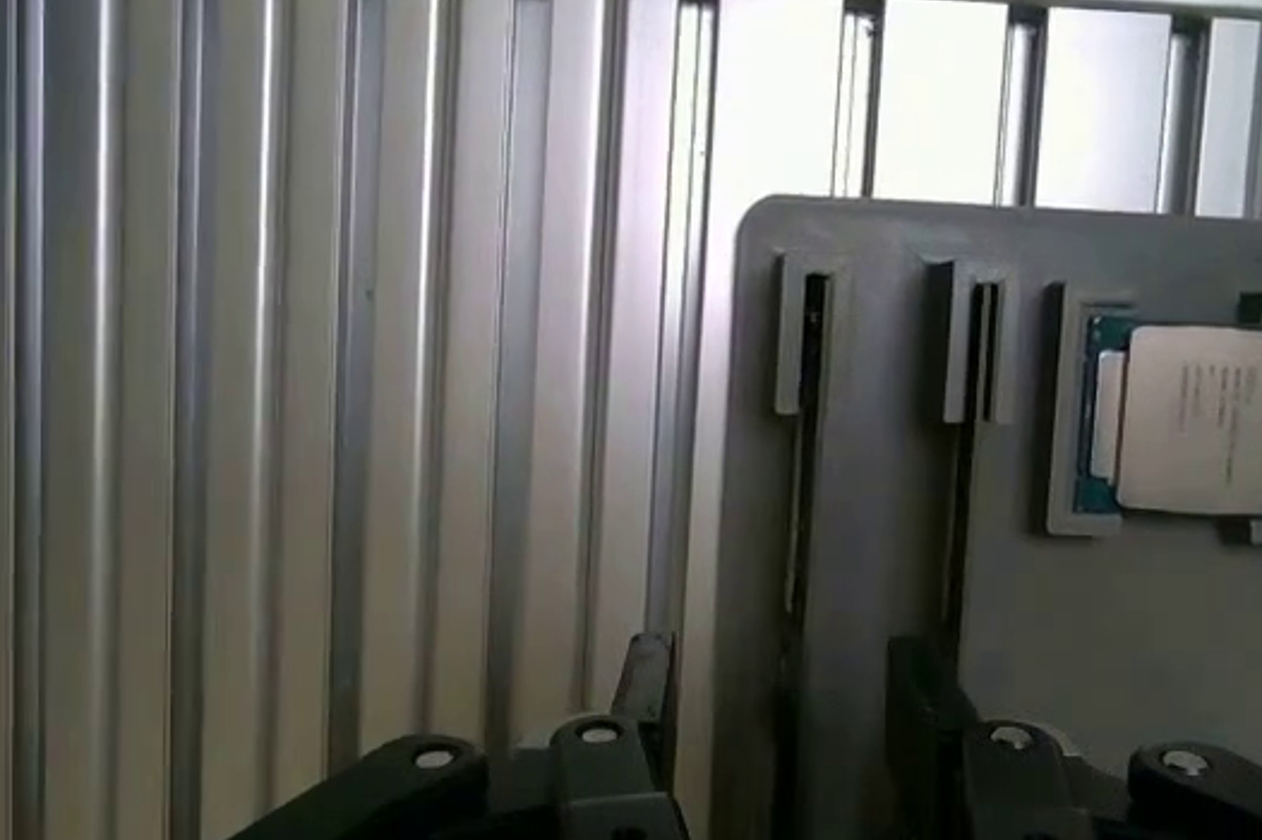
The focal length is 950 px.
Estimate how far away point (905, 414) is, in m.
0.224
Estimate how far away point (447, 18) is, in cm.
22.7
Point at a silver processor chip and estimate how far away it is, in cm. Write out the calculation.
Position in the image: (1205, 387)
Opposite edges: (1200, 512), (1214, 328)
Span in pixels = sqrt((1214 - 1200)^2 + (512 - 328)^2) = 185 px
Real span: about 4.1 cm
Depth = focal length * real span / span in pixels = 950 * 4.1 / 185 = 21.1 cm
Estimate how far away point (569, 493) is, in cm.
23.3
